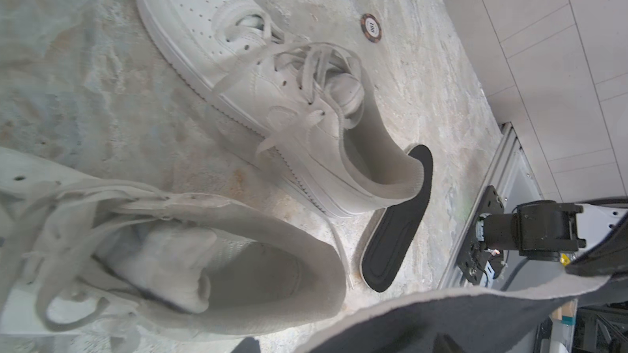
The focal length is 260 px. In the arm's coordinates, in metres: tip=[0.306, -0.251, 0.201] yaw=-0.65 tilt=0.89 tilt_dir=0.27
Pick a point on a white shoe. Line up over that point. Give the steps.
White shoe: pixel (293, 89)
Spot straight below the gripper: (229, 289)
Error right in the picture ≈ 0.012 m
Error up in the picture ≈ 0.141 m
Picture right, in the arm's axes = (cos(yaw), sin(yaw)) = (cos(-0.65), sin(-0.65)) = (0.796, -0.605)
Picture up, in the arm's axes = (-sin(yaw), cos(yaw)) = (0.605, 0.796)
Move = error right × picture right + error up × picture up = 0.012 × (0.796, -0.605) + 0.141 × (0.605, 0.796) = (0.095, 0.105) m
Goal = tip + move = (0.306, -0.251) + (0.095, 0.105) = (0.401, -0.146) m
Distance to move = √(0.095² + 0.105²) = 0.142 m
Lined up before the move (within 0.02 m)? 0.142 ≥ 0.02, so no
